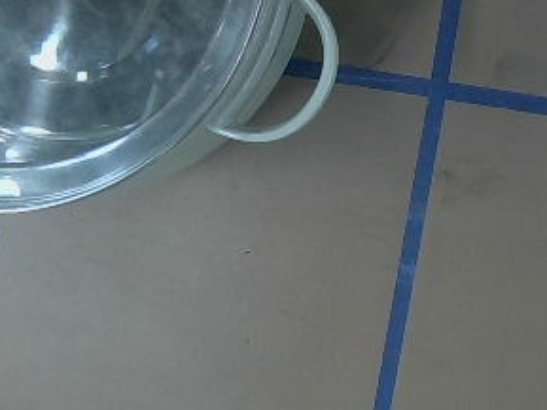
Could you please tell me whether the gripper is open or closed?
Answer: No gripper is visible in the photo, so I can't tell whether it is open or closed.
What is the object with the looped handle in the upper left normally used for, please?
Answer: It looks like a cooking pot, which is normally used for cooking food.
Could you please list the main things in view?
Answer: A lidded pot and blue tape on a surface
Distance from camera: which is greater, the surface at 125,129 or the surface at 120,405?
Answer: The surface at 120,405.
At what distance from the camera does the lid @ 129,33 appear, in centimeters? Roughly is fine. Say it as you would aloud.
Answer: Forty-three centimetres.
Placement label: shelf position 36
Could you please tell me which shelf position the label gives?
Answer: Shelf position 36
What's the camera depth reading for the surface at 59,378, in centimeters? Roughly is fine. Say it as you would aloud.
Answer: Fifty-four centimetres.
